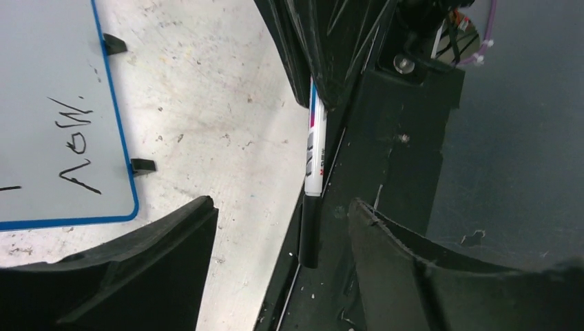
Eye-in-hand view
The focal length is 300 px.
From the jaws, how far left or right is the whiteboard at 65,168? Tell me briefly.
About 18.2 cm left.

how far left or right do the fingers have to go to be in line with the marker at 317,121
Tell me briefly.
1.9 cm right, roughly.

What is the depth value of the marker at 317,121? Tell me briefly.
16.5 cm or so.

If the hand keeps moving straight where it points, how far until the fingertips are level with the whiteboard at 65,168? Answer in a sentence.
It's 7.1 cm.

